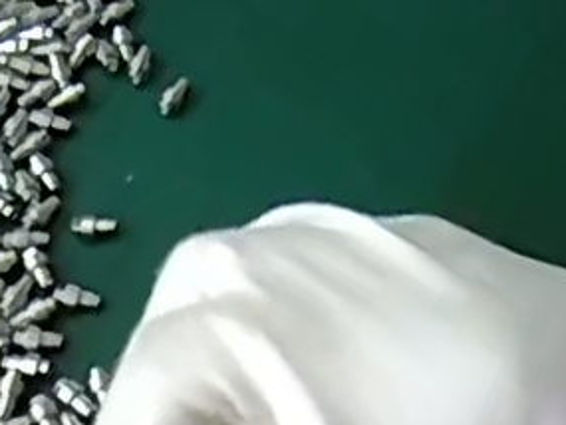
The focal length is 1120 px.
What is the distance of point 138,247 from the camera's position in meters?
0.25

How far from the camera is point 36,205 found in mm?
254

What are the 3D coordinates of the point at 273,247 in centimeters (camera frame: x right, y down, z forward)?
(-0.2, 0.5, 17.6)

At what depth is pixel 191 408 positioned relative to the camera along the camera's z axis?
156mm

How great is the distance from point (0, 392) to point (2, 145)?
0.06 meters

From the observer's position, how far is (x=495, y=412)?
0.15 meters

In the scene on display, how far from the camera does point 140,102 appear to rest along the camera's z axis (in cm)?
27.5

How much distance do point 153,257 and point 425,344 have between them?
0.11 metres

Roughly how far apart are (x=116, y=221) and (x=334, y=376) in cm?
11.2

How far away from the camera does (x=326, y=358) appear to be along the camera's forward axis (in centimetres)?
15.5

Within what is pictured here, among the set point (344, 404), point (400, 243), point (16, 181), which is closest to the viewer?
point (344, 404)

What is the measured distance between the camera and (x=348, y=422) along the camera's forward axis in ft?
0.49

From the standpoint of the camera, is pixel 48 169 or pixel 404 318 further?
pixel 48 169

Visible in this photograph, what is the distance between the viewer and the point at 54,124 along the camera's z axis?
0.874 feet

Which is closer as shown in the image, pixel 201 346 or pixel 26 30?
pixel 201 346

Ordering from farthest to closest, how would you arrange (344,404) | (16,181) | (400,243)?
(16,181) → (400,243) → (344,404)

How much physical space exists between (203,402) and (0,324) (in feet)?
0.31

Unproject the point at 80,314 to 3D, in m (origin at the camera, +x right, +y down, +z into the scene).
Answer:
(-0.044, 0.022, 0.242)

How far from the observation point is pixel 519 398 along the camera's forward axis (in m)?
0.15

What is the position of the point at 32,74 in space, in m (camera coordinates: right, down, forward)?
(-0.062, -0.034, 0.275)
